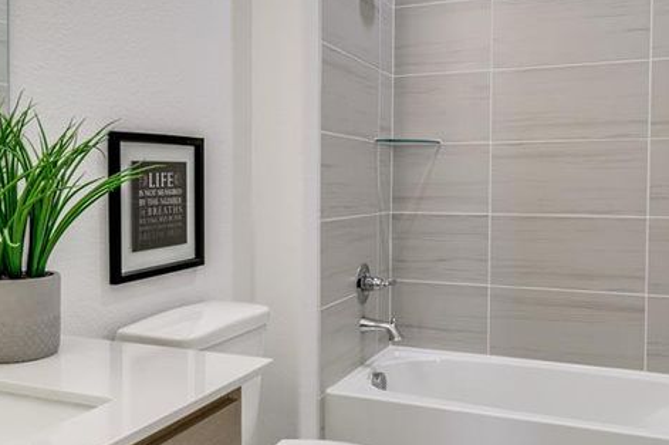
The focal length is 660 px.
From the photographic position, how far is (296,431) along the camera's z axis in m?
2.15

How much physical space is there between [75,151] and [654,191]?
2.17 metres

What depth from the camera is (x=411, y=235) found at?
2.90m

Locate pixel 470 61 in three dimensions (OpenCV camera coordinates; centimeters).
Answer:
(58, -69, 275)

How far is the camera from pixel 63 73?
1386 mm

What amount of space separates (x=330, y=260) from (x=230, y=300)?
15.7 inches

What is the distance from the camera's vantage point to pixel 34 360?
116cm

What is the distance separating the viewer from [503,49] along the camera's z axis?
8.85 feet

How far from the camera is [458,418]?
7.22 feet

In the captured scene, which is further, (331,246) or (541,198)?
(541,198)

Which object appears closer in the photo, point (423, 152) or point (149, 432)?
point (149, 432)

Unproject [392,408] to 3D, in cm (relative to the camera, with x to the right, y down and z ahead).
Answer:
(20, 62, 226)

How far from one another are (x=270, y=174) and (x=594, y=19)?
1.48 meters

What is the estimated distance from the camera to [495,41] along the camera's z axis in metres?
2.71

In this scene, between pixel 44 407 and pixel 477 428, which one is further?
pixel 477 428

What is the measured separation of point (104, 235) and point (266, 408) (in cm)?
89

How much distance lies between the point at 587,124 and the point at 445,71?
2.05ft

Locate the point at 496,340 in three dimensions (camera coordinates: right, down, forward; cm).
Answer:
(68, 49, 280)

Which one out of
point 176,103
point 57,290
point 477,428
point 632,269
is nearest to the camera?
point 57,290

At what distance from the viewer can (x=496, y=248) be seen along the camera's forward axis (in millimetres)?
2765

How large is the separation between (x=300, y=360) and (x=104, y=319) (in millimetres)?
749

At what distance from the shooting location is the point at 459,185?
9.21 feet

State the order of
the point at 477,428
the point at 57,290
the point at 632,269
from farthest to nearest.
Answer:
the point at 632,269, the point at 477,428, the point at 57,290
